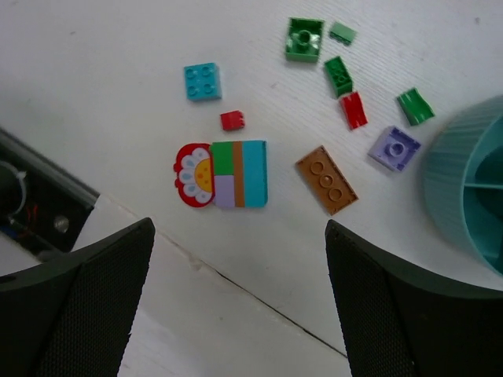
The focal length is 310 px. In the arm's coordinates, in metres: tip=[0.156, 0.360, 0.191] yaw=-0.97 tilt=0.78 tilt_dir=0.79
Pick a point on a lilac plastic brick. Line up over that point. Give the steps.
Lilac plastic brick: pixel (394, 149)
Spot straight below the gripper: (276, 188)
Offset right in the image: about 0.110 m
Offset up in the image: about 0.041 m
Image right, in the arm's axes = (cos(yaw), sin(yaw)) = (cos(-0.97), sin(-0.97)) = (0.565, -0.825)
Image up, in the arm's axes = (-sin(yaw), cos(yaw)) = (0.825, 0.565)
Move = offset right * image right + offset up * image up = 0.110 * (0.565, -0.825) + 0.041 * (0.825, 0.565) = (0.096, -0.068) m
Target = tip + move = (0.156, 0.360) + (0.096, -0.068) = (0.252, 0.292) m
Distance to move = sqrt(0.096^2 + (-0.068)^2) = 0.118 m
Lined up before the move (within 0.02 m)? 0.118 >= 0.02, so no
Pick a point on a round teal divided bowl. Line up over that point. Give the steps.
Round teal divided bowl: pixel (464, 162)
Spot straight below the gripper: (276, 188)
Offset right in the image: about 0.137 m
Offset up in the image: about 0.031 m
Image right, in the arm's axes = (cos(yaw), sin(yaw)) = (cos(-0.97), sin(-0.97)) = (0.565, -0.825)
Image up, in the arm's axes = (-sin(yaw), cos(yaw)) = (0.825, 0.565)
Move = offset right * image right + offset up * image up = 0.137 * (0.565, -0.825) + 0.031 * (0.825, 0.565) = (0.103, -0.096) m
Target = tip + move = (0.156, 0.360) + (0.103, -0.096) = (0.259, 0.264) m
Distance to move = sqrt(0.103^2 + (-0.096)^2) = 0.141 m
Lined up before the move (within 0.02 m)? 0.141 >= 0.02, so no
